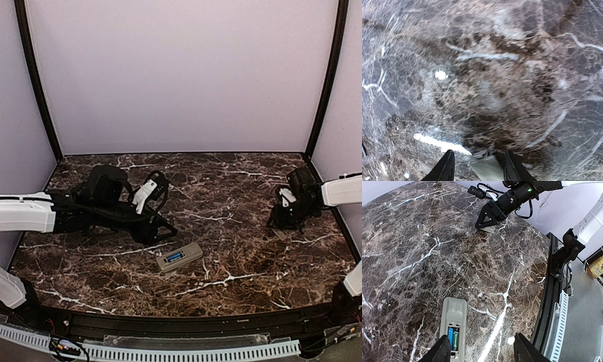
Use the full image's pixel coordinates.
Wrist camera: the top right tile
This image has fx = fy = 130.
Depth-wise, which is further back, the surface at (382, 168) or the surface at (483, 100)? The surface at (382, 168) sits farther back.
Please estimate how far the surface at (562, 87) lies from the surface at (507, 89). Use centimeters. My estimate is 4.2 cm.
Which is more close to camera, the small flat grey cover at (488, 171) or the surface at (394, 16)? The small flat grey cover at (488, 171) sits closer.
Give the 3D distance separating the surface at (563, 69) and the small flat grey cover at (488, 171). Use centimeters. About 10.2 cm, straight-line.
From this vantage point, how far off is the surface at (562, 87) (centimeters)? Close to 8.1 cm.
